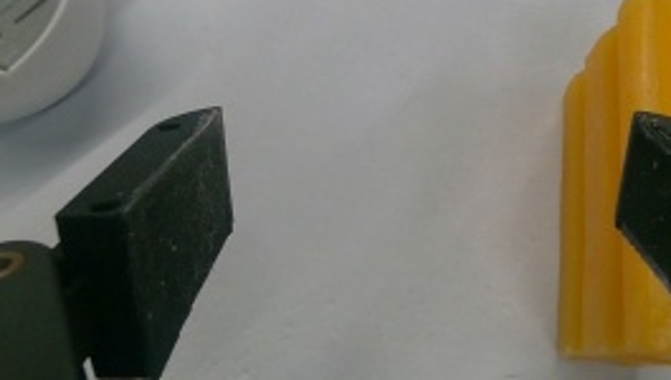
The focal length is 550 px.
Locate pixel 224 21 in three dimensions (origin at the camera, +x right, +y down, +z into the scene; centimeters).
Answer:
(-4.9, -7.4, 24.4)

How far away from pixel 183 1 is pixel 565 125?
0.17 meters

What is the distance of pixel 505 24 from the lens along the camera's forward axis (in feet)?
0.76

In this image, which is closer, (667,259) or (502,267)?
(667,259)

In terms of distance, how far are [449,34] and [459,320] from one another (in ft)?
0.40

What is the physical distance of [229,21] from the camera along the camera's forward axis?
0.24 meters

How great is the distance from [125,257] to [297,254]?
0.437ft

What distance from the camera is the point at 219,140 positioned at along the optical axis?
10.7 centimetres

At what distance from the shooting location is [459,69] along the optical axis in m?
0.23

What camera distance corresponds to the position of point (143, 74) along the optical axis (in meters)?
0.24

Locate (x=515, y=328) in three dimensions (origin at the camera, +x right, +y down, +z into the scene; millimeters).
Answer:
(63, 49, 191)

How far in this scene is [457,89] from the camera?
0.22 metres

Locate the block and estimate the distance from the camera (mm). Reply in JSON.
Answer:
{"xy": [649, 168], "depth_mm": 91}

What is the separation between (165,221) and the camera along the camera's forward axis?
86mm

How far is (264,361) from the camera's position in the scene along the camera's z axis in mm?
196

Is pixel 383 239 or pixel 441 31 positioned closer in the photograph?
pixel 383 239

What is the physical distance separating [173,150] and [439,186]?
137 mm

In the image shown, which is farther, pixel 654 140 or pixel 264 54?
pixel 264 54
